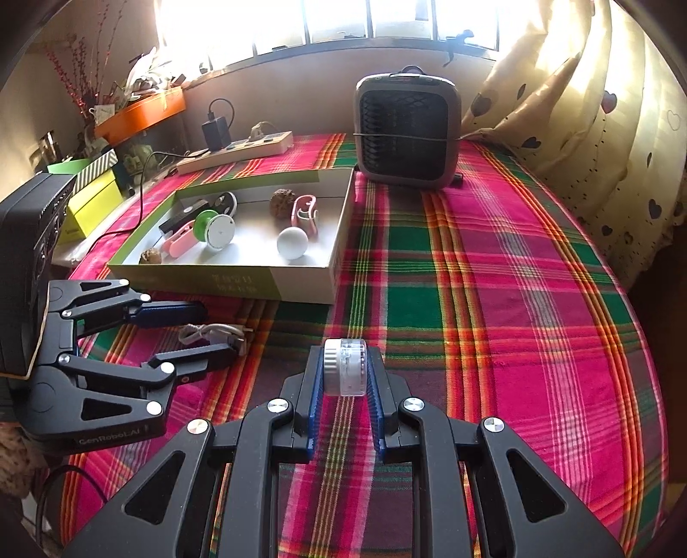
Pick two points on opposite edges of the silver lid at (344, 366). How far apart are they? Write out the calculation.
Real size ≈ 2.6 cm
Opposite edges: (344, 338), (344, 397)
Apparent size = 397 − 338 = 59 px
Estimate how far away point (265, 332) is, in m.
0.169
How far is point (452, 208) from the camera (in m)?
0.250
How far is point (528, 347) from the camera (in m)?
0.139
